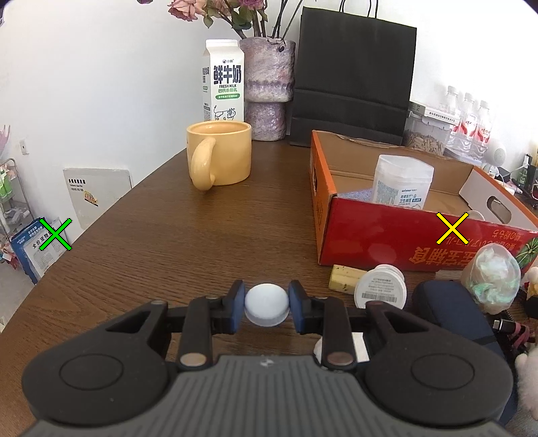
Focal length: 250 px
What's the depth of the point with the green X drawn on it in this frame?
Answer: 101.0 centimeters
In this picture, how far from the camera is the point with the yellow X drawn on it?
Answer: 18.2 centimeters
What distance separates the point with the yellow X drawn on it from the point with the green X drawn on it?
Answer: 156.1 centimeters
